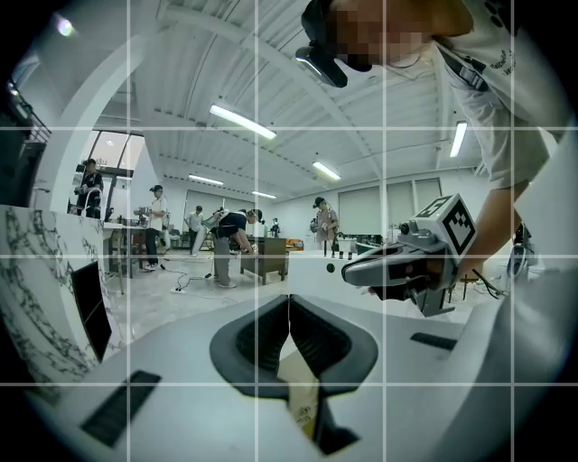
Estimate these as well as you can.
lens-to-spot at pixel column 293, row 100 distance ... 5.9 ft
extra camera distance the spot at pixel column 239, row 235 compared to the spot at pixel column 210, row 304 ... 2.0 ft
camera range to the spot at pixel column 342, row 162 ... 12.0 ft
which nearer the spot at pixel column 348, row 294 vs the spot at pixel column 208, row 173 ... the spot at pixel column 348, row 294
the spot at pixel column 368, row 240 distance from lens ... 14.5 ft
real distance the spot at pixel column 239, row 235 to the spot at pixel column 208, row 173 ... 11.7 ft
